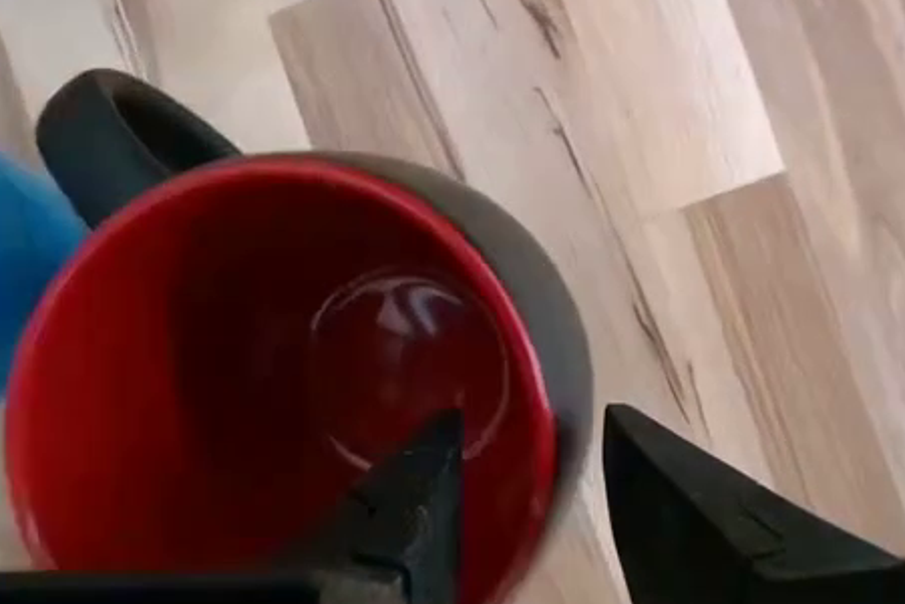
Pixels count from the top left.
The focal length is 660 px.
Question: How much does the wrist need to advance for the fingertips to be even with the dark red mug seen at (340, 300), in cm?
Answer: 5.5 centimetres

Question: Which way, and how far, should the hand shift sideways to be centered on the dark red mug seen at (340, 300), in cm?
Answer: 4.4 centimetres to the left

